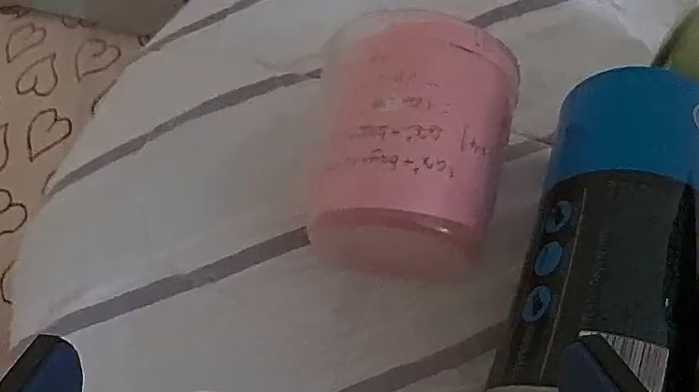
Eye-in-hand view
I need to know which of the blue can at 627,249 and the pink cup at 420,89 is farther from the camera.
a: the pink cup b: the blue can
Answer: a
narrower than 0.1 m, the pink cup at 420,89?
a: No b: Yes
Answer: b
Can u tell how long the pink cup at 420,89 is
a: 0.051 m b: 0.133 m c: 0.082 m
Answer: c
